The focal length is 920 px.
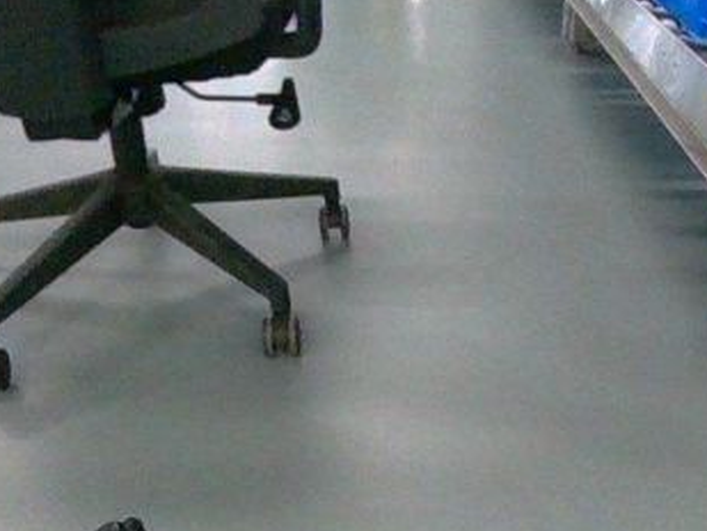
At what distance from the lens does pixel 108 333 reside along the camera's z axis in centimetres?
131.2

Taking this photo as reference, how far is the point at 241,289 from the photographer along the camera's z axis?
4.639ft

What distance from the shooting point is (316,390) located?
1.157 m

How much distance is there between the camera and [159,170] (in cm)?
143.6

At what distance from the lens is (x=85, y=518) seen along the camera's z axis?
962mm

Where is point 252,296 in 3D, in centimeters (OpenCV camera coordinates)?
(-14.8, 4.9, 139.0)

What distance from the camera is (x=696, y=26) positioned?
50.17 inches

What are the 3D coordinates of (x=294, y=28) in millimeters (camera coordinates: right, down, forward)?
(-79, -324, 1303)

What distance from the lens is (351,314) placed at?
4.351 feet

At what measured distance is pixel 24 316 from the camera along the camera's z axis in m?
1.364

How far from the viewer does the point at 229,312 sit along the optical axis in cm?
134.8

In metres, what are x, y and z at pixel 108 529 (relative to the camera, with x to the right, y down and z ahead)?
(-0.026, 0.029, 0.099)
